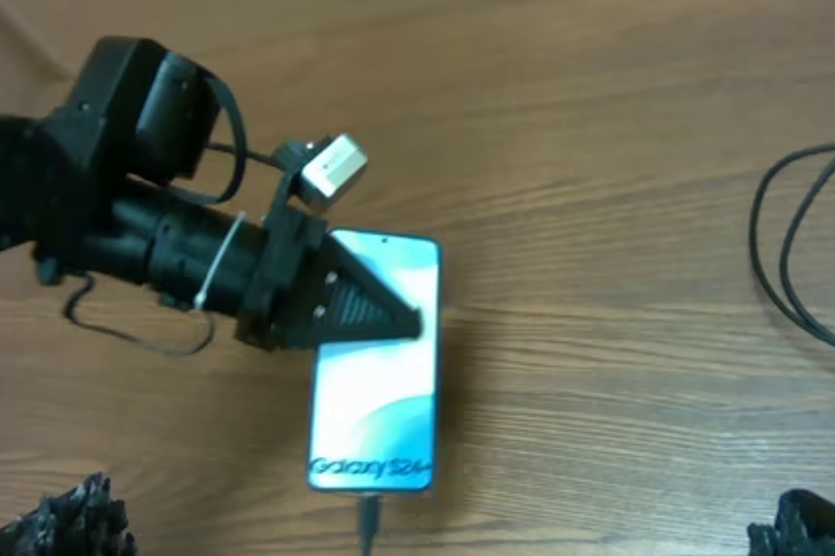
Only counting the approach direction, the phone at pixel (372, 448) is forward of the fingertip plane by 23 cm.
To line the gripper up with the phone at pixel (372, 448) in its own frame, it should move 5 cm left and 17 cm down.
